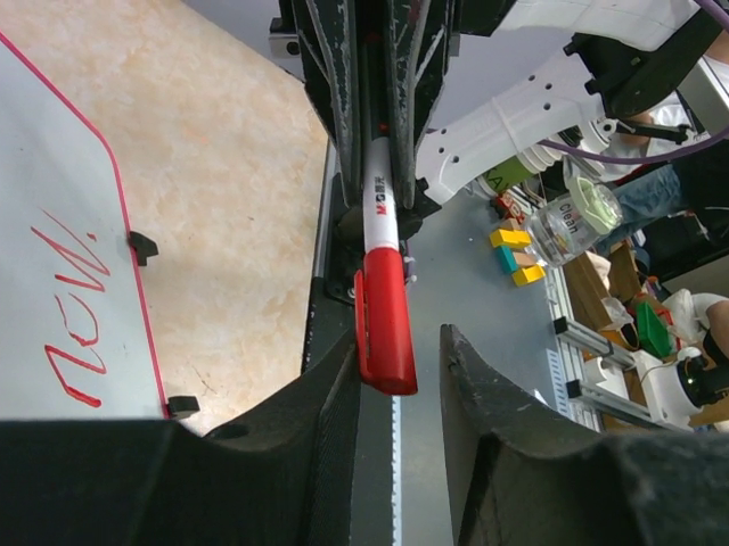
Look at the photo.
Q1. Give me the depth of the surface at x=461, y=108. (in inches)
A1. Around 32.8 inches.

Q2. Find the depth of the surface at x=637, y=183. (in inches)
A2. Around 106.2 inches.

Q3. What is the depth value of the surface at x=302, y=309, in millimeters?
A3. Around 555 millimeters.

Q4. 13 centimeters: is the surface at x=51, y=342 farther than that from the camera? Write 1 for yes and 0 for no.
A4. 1

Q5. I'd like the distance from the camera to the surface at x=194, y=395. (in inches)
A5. Around 17.2 inches.

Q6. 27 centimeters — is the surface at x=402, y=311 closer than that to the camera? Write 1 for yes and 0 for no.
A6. 1

